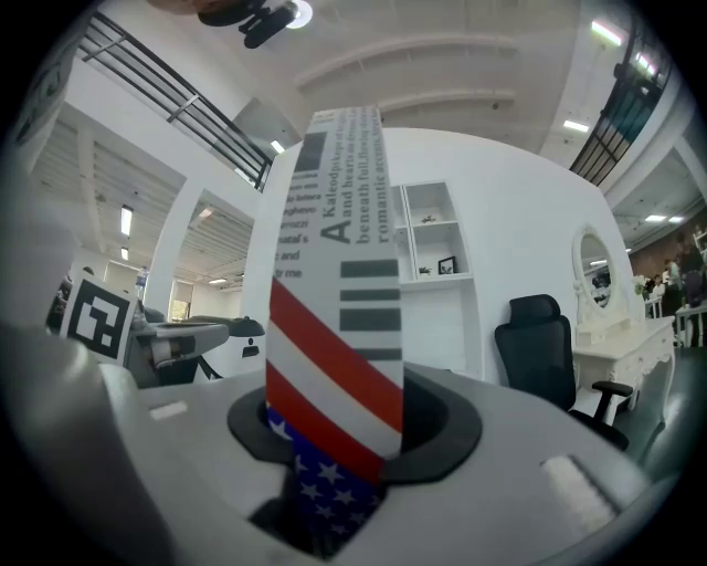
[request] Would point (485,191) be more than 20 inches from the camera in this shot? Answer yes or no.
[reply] Yes.
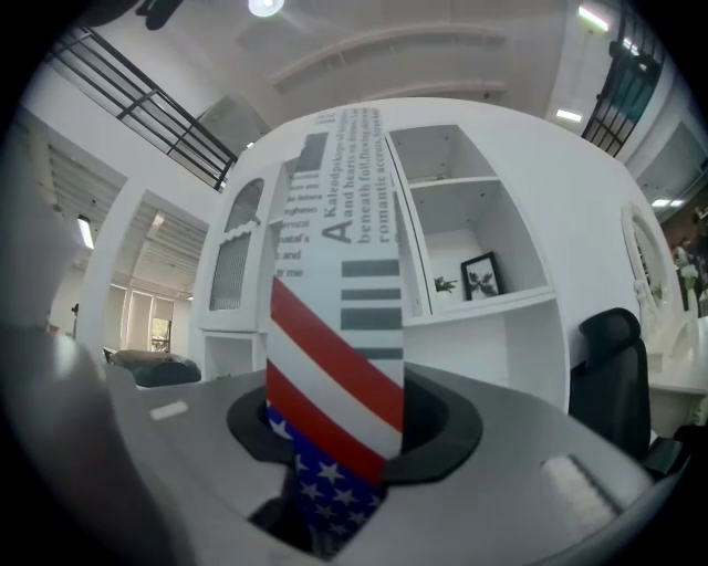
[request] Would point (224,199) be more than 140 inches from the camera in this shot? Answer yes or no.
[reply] No.
